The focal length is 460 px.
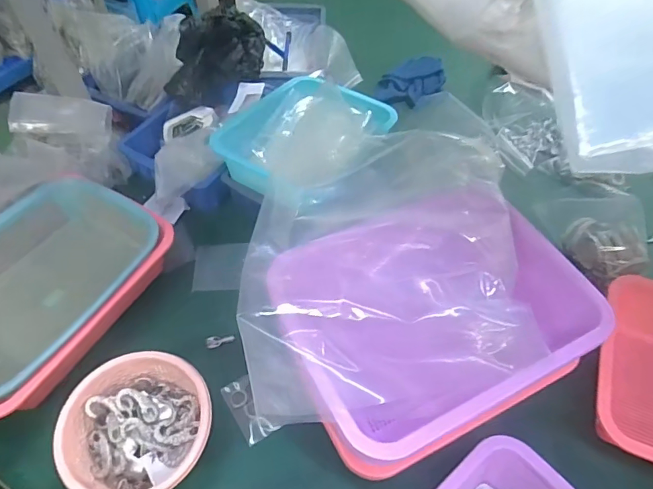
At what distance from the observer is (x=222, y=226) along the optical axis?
0.73 meters

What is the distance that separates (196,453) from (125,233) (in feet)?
1.14

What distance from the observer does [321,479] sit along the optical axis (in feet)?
1.72

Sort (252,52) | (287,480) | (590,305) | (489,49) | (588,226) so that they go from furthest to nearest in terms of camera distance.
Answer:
(252,52), (588,226), (287,480), (590,305), (489,49)

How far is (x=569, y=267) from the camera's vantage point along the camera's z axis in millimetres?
495

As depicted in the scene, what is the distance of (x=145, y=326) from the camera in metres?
0.63

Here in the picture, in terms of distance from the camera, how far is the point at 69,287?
0.64m

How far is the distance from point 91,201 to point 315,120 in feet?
1.16

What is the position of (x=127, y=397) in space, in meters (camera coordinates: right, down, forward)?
(-0.221, 0.171, 0.514)

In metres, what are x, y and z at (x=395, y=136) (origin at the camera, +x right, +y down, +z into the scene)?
(0.088, -0.139, 0.589)

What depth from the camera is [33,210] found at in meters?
0.65

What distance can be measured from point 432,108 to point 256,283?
57.0cm

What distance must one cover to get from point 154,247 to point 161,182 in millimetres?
120

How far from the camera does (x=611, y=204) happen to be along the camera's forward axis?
0.67m

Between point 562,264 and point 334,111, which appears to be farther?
point 334,111

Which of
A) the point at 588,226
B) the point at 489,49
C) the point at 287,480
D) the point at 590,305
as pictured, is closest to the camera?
the point at 489,49

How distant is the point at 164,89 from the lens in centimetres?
80.5

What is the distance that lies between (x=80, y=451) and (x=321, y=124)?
0.53 m

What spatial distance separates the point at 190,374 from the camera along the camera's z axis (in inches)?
19.78

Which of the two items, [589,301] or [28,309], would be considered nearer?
[589,301]

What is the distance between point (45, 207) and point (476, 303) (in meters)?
0.60

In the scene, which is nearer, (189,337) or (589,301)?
(589,301)

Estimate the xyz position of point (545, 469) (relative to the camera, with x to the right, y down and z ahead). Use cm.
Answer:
(22.0, 22.7, 46.5)
